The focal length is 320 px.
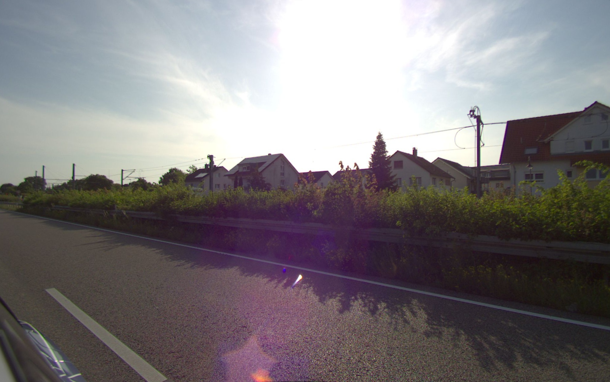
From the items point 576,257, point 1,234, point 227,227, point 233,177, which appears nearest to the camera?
point 576,257

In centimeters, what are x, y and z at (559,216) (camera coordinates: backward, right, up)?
(-491, 401, -39)

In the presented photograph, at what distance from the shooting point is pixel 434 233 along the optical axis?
221 inches

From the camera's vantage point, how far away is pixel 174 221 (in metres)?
12.0

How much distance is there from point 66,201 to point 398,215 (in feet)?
86.6

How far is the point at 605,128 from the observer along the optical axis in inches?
1163

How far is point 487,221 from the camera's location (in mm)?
5108

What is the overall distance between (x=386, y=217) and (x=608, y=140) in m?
40.3

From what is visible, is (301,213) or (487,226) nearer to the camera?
(487,226)

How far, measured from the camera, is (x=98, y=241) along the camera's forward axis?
35.3ft

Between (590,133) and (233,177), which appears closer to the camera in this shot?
(590,133)

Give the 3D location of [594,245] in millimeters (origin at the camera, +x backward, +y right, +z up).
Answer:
(-4310, 3998, -734)

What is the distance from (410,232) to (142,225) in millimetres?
11963

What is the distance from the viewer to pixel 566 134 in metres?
31.4

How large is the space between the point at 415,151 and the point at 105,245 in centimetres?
5209

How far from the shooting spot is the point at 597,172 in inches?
1153

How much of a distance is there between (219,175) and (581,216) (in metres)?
78.3

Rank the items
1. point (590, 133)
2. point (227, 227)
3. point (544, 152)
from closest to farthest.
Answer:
1. point (227, 227)
2. point (590, 133)
3. point (544, 152)

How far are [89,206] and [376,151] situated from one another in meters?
33.1

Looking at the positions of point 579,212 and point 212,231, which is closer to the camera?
point 579,212

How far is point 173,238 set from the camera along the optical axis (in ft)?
35.3

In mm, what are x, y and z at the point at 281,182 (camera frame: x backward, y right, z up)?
(-65609, -3804, 1521)

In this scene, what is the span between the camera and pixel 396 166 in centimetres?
5202
